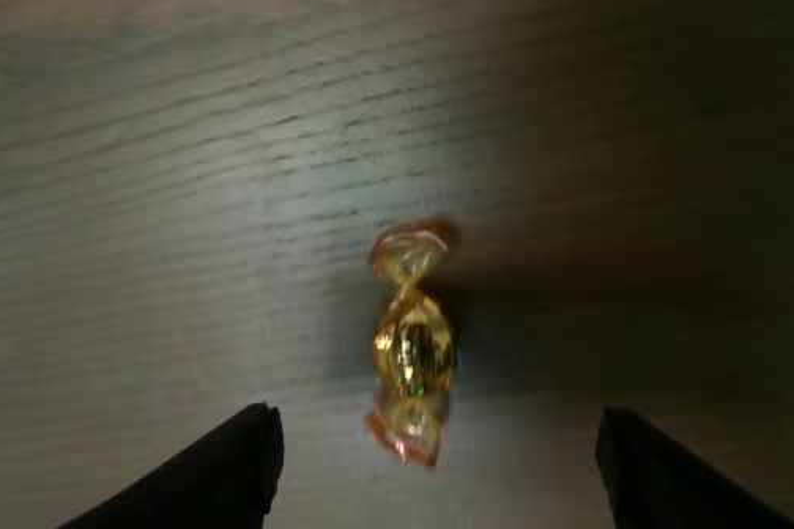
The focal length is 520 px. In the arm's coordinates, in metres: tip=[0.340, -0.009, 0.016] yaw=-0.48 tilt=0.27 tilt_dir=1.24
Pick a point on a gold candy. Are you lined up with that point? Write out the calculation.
Gold candy: at (411, 345)
Where the gripper would land: (453, 356)
Gap right in the picture ≈ -0.009 m
Gap up in the picture ≈ 0.004 m
Picture right, in the arm's axes = (cos(yaw), sin(yaw)) = (cos(-0.48), sin(-0.48)) = (0.887, -0.462)
Picture up, in the arm's axes = (-sin(yaw), cos(yaw)) = (0.462, 0.887)
Move = gap right × picture right + gap up × picture up = -0.009 × (0.887, -0.462) + 0.004 × (0.462, 0.887) = (-0.006, 0.008) m
New position = tip + move = (0.340, -0.009) + (-0.006, 0.008) = (0.334, -0.001) m
Length of the move = √((-0.006)² + 0.008²) = 0.010 m
Lined up (within 0.02 m)? 0.010 < 0.02, so yes
